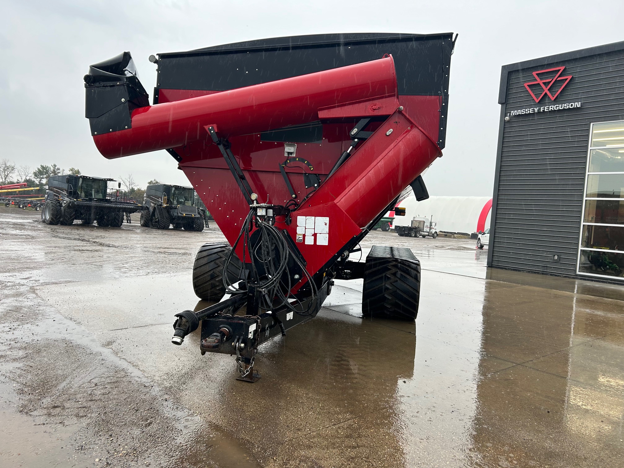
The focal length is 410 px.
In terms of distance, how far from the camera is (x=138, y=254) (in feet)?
37.0

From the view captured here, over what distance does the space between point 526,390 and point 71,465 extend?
3277 mm

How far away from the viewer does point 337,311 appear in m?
5.94

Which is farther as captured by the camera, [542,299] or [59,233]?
[59,233]

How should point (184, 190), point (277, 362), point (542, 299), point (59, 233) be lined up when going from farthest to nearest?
1. point (184, 190)
2. point (59, 233)
3. point (542, 299)
4. point (277, 362)

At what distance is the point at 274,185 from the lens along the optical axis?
14.1ft

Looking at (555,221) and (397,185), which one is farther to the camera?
(555,221)

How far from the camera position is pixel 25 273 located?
23.5ft

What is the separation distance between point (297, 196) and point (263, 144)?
65cm

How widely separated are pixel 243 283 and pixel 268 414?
158 centimetres

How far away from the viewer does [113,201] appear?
2295 cm

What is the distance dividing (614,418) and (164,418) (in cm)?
315

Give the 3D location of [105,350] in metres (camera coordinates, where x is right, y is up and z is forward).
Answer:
(-1.87, -1.06, 3.70)

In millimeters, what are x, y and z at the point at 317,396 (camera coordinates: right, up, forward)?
(38, -1207, 3031)

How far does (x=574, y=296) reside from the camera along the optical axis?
8.84 metres

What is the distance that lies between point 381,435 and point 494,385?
1.47 m

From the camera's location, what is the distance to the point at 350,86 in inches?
148

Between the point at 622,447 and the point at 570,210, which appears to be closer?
the point at 622,447

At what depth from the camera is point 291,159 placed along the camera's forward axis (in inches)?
167

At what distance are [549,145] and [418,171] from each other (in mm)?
11323

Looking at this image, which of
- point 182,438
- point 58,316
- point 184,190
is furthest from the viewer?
point 184,190

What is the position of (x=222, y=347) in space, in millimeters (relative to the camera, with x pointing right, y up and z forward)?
(-643, -817, 2947)

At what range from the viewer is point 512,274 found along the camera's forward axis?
12633 millimetres
